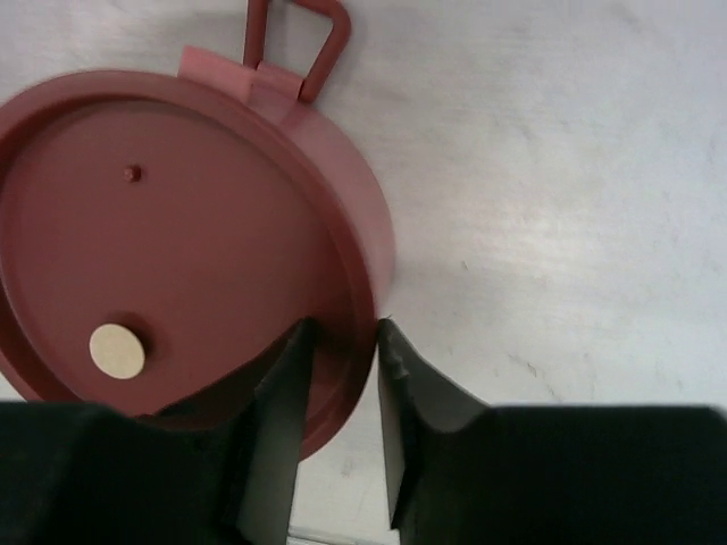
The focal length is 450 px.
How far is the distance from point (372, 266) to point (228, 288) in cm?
4.9

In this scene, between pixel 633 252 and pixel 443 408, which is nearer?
pixel 443 408

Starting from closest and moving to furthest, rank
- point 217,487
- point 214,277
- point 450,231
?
point 217,487
point 214,277
point 450,231

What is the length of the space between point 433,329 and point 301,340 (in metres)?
0.102

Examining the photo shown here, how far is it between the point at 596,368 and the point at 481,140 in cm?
11.8

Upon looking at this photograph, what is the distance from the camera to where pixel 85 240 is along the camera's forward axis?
0.146m

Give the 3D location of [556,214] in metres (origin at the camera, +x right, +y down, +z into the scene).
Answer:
(0.079, -0.027, 0.181)

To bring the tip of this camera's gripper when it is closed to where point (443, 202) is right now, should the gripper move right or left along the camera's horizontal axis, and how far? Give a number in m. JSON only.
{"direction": "right", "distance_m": 0.040}

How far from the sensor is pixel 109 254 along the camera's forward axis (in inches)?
5.79

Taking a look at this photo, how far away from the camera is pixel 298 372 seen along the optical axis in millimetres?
112

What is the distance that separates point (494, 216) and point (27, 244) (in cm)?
17.3

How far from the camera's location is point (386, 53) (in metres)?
0.168

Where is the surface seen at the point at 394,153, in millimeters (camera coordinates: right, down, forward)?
(13, -51, 182)

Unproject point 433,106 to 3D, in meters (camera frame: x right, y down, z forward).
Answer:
(0.027, -0.067, 0.172)

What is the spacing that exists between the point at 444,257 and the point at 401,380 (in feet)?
0.369

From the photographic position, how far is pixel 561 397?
21.3 centimetres

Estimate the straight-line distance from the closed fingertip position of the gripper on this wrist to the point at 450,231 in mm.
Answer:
70

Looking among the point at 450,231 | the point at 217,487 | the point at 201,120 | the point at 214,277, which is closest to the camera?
the point at 217,487

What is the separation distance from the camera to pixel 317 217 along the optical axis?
5.11 inches

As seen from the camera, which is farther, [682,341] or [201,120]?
[682,341]

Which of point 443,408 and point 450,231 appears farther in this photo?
point 450,231

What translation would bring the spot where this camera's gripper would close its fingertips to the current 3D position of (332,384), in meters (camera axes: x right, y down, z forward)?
(-0.004, 0.019, 0.002)

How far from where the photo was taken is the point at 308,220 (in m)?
0.131

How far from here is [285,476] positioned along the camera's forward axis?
9.7 cm

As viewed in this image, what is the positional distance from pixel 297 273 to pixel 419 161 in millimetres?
76

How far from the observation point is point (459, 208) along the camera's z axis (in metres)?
0.186

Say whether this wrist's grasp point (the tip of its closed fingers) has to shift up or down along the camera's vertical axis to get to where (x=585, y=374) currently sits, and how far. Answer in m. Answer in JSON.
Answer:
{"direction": "down", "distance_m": 0.028}
